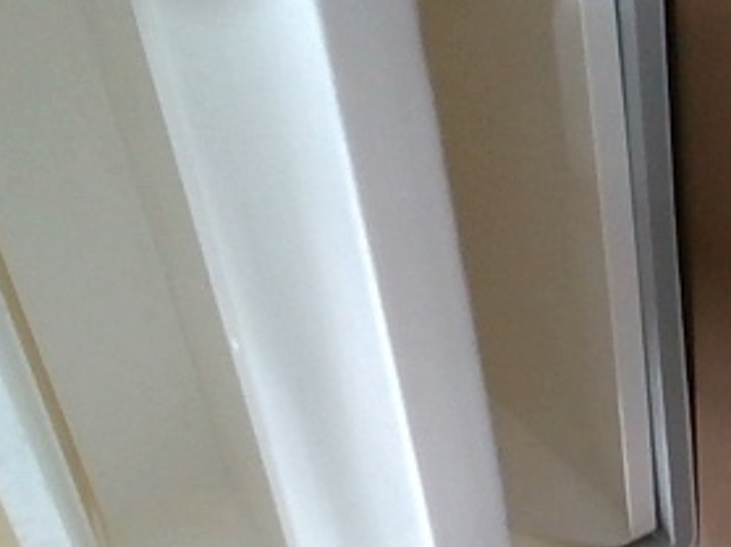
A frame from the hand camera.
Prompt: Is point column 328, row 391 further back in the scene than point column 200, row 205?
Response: No.

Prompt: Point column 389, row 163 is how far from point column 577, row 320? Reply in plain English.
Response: Straight line: 250 mm.

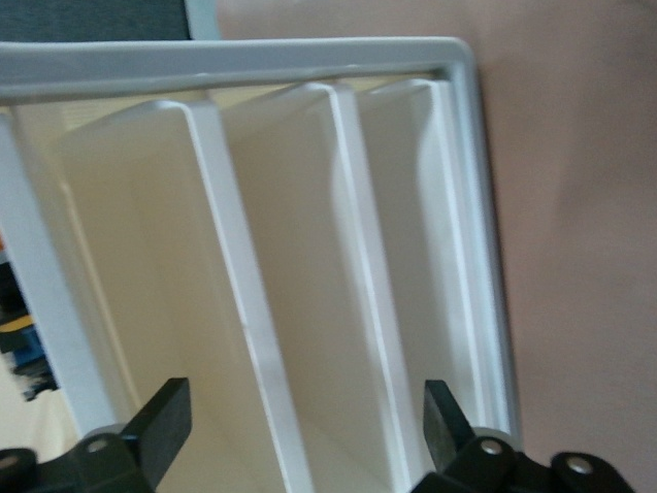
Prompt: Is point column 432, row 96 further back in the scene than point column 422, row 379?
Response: No.

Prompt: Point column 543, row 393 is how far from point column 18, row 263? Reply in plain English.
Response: Straight line: 268 mm.

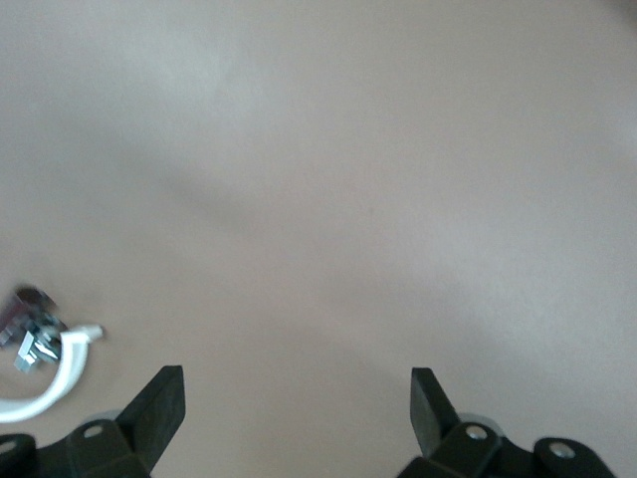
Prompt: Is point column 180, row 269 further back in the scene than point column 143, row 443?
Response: Yes.

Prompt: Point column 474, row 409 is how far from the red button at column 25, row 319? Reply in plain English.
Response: Straight line: 471 mm.

